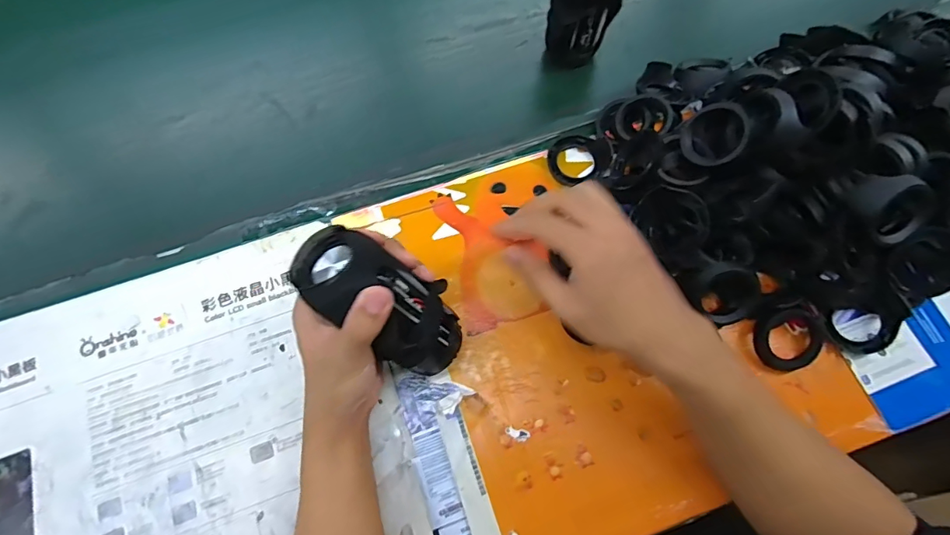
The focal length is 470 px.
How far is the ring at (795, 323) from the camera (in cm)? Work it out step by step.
Opposite edges: (752, 339), (825, 339)
Real size ≈ 6.7 cm
Apparent size = 825 - 752 = 73 px
Distance from the camera = focal length · real size / apparent size = 470 · 6.7 / 73 = 43.1 cm
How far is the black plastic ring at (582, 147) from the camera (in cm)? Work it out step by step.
Opposite edges: (546, 162), (605, 162)
Real size ≈ 6.3 cm
Apparent size = 605 - 546 = 59 px
Distance from the camera = focal length · real size / apparent size = 470 · 6.3 / 59 = 50.2 cm
